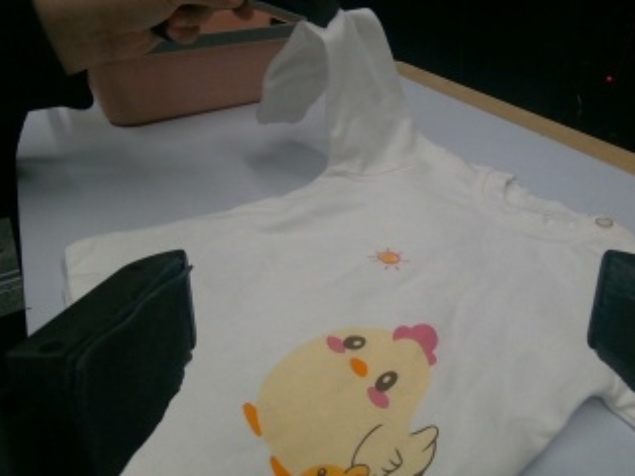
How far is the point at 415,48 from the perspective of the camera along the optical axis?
1.514m

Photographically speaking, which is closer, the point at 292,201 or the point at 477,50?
the point at 292,201

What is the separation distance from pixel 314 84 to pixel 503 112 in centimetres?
32.8

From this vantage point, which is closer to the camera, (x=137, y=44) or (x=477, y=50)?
(x=137, y=44)

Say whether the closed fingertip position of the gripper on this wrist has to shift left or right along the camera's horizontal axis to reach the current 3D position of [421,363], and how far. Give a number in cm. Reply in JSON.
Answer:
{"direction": "right", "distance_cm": 3.8}

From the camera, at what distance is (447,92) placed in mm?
639

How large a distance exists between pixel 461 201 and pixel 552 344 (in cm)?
15.0

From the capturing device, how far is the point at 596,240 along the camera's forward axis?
0.972 ft

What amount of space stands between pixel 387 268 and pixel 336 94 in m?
0.166

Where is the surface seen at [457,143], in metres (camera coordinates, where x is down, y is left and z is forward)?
(-0.102, -0.151, 0.454)

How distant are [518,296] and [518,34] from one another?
4.983 feet

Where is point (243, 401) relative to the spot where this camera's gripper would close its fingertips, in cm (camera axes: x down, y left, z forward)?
(7.5, 5.5, 10.6)

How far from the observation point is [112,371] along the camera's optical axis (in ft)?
0.215

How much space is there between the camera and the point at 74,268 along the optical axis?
0.986 feet

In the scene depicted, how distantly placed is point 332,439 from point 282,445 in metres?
0.023

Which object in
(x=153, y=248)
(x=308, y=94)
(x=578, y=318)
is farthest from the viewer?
(x=308, y=94)

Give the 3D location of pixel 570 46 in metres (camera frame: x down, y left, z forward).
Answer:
(-0.687, -0.906, 1.463)

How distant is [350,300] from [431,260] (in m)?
0.068

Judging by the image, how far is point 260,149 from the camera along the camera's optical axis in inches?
17.66

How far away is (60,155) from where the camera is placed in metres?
0.450

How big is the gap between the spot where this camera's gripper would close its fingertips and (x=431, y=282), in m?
0.177

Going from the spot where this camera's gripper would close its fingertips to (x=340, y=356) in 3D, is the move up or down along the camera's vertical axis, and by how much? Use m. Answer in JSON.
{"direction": "down", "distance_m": 0.058}

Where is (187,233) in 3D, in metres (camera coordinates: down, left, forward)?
(-0.004, 0.095, 0.327)

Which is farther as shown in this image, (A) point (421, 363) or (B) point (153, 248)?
(B) point (153, 248)

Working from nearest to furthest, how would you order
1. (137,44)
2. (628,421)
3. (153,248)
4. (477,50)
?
(628,421)
(153,248)
(137,44)
(477,50)

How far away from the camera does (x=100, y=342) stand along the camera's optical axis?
0.063m

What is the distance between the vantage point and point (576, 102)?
1.646m
